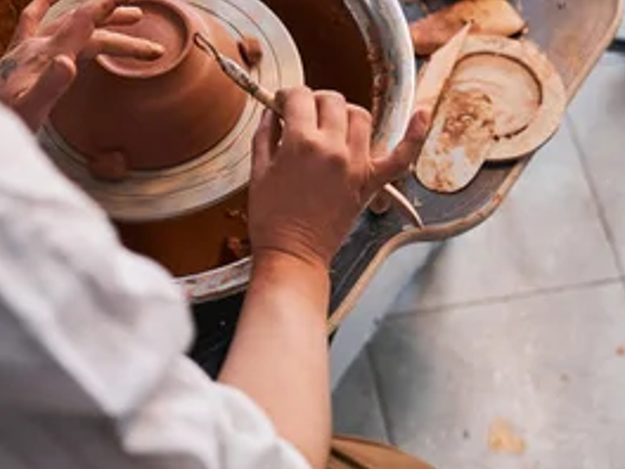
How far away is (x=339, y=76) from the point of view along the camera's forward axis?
1351 millimetres

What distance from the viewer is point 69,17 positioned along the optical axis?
110 centimetres

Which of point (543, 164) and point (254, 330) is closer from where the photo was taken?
point (254, 330)

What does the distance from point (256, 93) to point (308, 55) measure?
0.85ft

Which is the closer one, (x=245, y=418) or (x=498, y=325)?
(x=245, y=418)

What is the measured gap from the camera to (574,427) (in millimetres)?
1725

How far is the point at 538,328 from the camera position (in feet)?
5.94

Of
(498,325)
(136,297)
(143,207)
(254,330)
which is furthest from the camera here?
(498,325)

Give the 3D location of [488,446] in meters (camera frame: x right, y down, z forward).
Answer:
(0.27, 0.33, 1.70)

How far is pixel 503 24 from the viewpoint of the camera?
1352 millimetres

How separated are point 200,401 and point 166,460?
0.05m

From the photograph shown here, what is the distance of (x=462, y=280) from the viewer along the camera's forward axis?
1849mm

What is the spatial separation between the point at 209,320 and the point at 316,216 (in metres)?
0.18

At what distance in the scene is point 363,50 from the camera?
1.27 m

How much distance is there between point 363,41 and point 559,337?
29.4 inches

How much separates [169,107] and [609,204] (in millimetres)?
1020

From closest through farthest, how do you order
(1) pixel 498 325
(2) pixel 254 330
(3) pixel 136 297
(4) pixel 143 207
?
1. (3) pixel 136 297
2. (2) pixel 254 330
3. (4) pixel 143 207
4. (1) pixel 498 325

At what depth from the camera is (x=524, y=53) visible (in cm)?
132

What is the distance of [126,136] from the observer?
1.17 m

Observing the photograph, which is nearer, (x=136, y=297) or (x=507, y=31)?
(x=136, y=297)

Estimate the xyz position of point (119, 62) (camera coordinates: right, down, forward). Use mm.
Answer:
(-204, -181, 1145)

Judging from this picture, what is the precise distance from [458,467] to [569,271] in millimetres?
403

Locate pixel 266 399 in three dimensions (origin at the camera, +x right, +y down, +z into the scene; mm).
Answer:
(-36, 129, 841)
